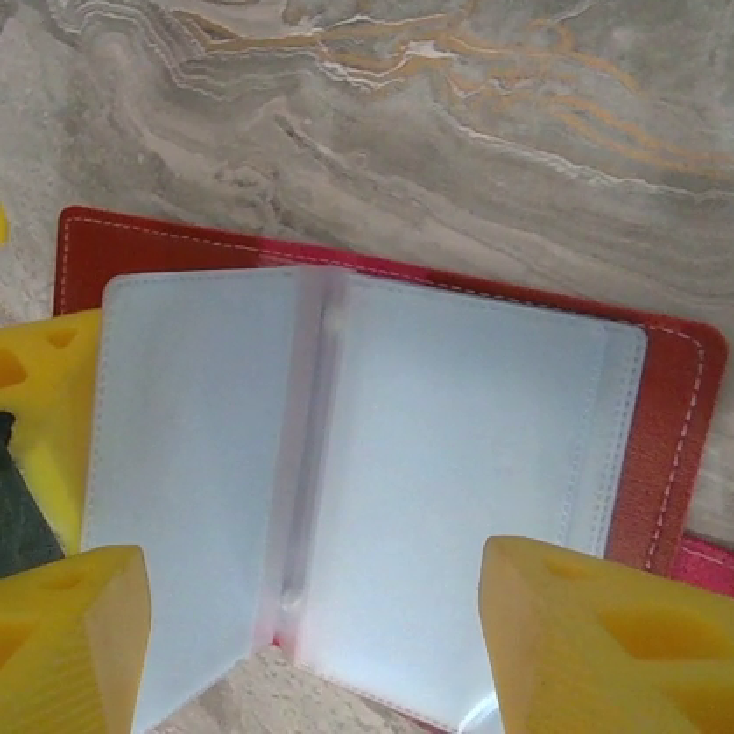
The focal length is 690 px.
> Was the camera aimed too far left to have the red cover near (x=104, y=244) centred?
no
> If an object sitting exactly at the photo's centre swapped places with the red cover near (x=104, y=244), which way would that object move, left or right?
left
